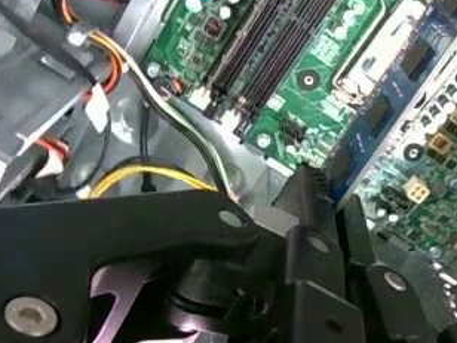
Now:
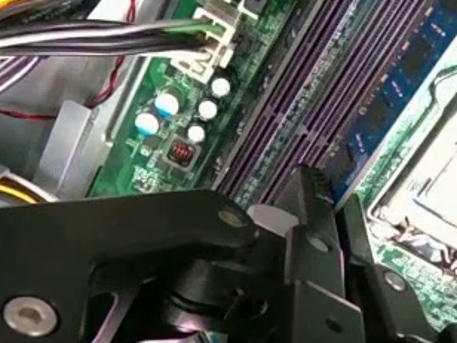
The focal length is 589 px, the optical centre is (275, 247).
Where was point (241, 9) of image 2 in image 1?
out of view
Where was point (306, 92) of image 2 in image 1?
out of view
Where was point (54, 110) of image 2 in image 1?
out of view
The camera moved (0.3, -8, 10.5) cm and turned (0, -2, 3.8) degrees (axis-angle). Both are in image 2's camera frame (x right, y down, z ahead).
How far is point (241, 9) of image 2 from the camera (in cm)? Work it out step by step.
Match in image 1: out of view, so can't triangulate
Depth: about 17.0 cm
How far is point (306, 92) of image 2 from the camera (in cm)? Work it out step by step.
Match in image 1: out of view, so can't triangulate
Depth: about 19.1 cm
